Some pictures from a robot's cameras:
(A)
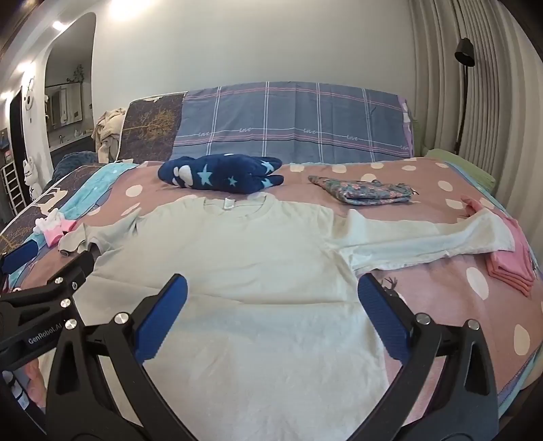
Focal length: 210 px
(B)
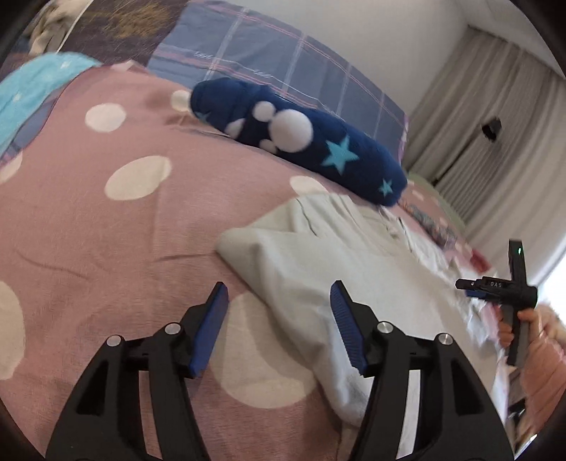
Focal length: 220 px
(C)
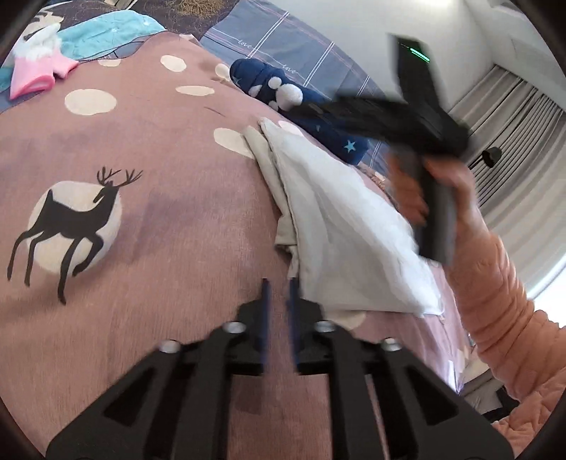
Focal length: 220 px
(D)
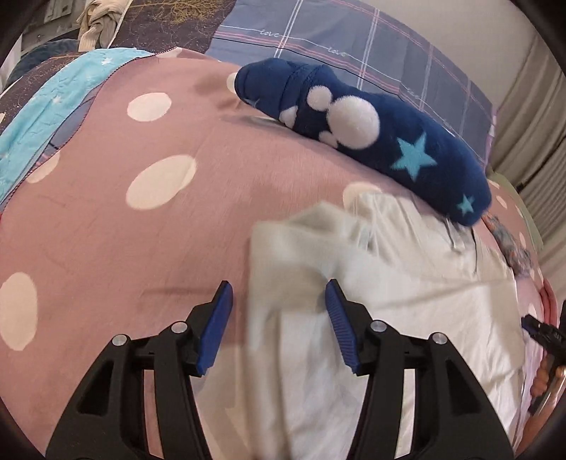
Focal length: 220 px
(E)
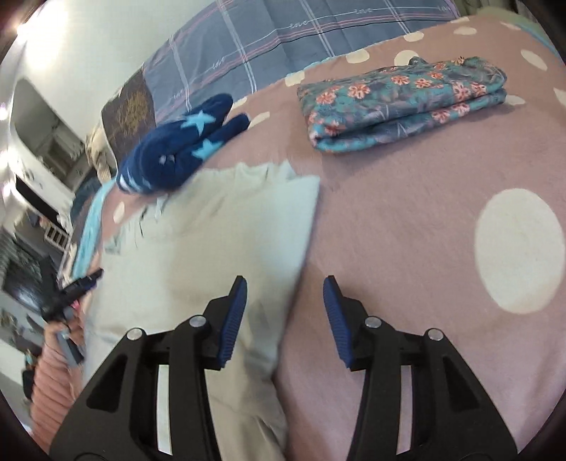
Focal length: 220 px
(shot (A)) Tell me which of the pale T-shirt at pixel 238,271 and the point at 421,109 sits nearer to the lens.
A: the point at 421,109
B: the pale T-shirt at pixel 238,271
B
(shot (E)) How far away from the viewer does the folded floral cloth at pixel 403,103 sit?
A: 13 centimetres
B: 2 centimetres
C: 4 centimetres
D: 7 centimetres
A
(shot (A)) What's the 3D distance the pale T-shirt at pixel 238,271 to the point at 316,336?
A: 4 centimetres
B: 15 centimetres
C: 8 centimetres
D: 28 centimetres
B
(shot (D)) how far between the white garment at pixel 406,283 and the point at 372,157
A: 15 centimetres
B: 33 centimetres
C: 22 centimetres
A
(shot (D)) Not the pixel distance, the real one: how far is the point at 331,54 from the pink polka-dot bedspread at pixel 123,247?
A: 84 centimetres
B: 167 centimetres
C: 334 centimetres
A
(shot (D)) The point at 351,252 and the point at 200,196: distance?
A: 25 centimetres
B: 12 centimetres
B
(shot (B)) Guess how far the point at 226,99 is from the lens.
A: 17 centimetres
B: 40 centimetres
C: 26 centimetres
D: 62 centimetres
C
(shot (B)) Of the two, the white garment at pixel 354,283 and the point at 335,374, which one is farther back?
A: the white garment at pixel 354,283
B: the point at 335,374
A
